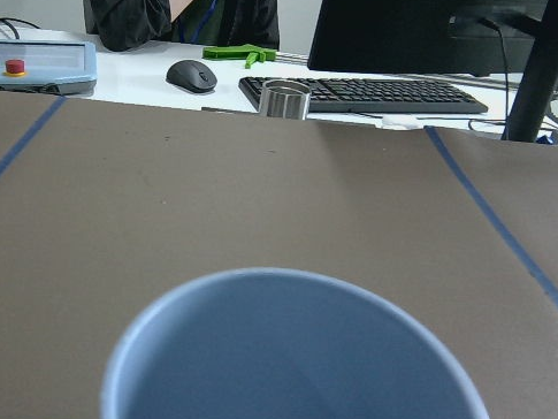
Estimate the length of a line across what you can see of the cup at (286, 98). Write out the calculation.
True span ≈ 5.5 cm
Edge pixels: (261, 96), (309, 101)
Apparent span = √((309 − 261)² + (101 − 96)²) = 48 px
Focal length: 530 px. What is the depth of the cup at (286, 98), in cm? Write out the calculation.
Depth = focal length × true span ÷ apparent span = 530 × 5.5 ÷ 48 = 60.7 cm
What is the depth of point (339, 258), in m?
0.361
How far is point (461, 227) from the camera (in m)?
0.413
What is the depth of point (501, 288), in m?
0.348
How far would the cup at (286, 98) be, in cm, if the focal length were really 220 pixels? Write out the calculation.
Depth = focal length × true span ÷ apparent span = 220 × 5.5 ÷ 48 = 25.2 cm
